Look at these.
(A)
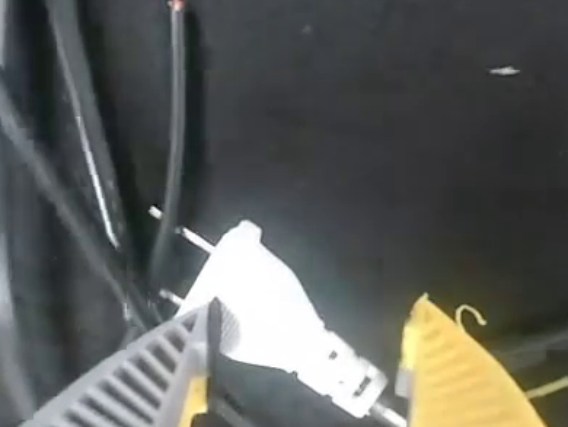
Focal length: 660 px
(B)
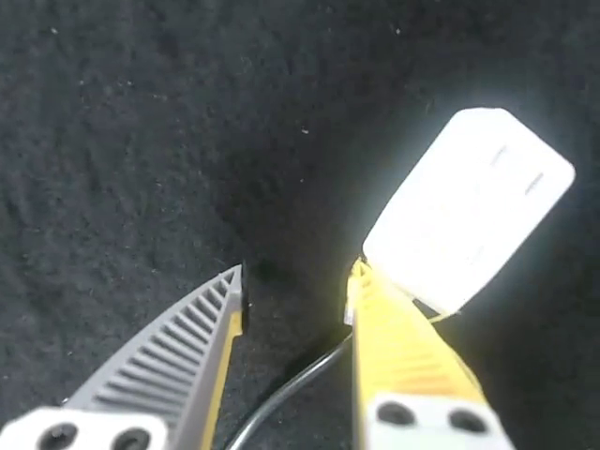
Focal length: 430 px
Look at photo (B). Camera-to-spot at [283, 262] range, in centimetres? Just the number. 13.0
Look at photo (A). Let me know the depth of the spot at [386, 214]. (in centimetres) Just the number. 14.7
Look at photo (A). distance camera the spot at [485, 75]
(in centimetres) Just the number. 13.3
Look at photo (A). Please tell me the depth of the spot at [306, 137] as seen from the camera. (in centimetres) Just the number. 13.9
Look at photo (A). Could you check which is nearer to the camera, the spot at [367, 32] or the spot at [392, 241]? spot at [367, 32]
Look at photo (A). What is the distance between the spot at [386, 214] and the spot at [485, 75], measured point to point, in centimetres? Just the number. 3.6
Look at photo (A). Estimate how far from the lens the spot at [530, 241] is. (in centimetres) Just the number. 15.0
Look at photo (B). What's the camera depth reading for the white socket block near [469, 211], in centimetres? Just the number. 11.2
